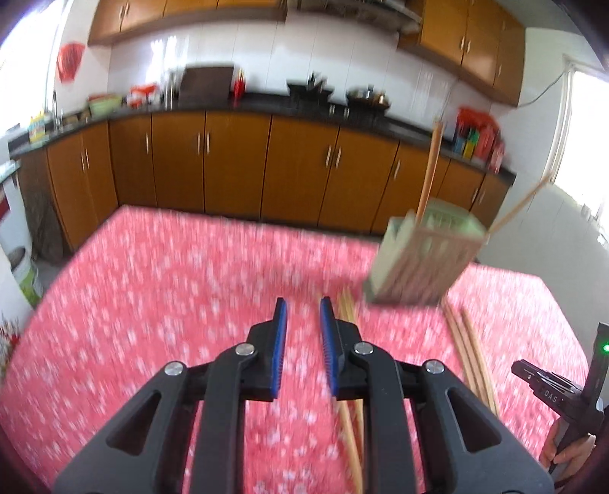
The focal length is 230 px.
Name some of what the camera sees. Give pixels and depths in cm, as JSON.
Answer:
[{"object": "red floral tablecloth", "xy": [152, 288], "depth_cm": 26.2}]

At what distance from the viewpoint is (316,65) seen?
1.373 m

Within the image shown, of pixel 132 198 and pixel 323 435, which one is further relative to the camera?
pixel 132 198

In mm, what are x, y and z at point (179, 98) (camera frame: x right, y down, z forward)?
(-980, -1185, 1376)

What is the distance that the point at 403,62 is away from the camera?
1.320m

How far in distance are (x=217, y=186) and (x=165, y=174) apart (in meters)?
0.388

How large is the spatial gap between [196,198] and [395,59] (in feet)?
6.162

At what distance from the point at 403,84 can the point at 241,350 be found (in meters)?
2.115

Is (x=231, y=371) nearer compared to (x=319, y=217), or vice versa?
(x=231, y=371)

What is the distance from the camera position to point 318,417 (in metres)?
0.183

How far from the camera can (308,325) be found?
0.898ft

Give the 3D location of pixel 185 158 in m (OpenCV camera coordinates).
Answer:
(-0.734, -0.556, 1.239)

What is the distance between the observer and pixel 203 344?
223 mm

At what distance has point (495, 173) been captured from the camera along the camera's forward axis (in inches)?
52.93

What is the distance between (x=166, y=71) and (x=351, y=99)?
4.721 feet

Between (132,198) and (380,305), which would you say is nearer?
(380,305)

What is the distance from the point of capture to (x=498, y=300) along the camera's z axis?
0.372 meters

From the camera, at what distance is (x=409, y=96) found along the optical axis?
59.01 inches
